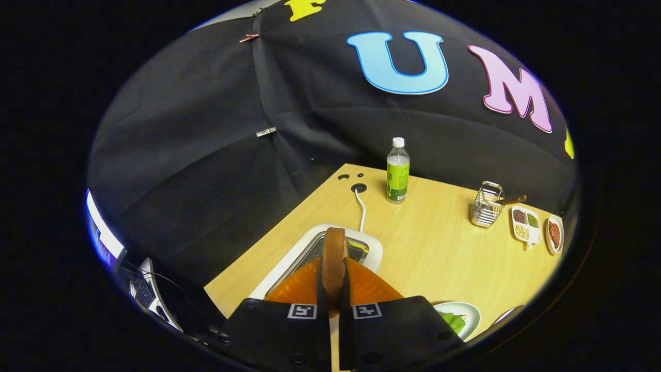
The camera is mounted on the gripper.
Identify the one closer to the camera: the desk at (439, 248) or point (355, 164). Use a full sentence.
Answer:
Looking at the desk at (439, 248) and point (355, 164), the camera sits closer to the desk at (439, 248).
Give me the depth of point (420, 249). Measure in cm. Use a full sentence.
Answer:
The camera sees point (420, 249) at a depth of 33.1 centimeters.
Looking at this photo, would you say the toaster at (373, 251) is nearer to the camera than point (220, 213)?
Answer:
Yep.
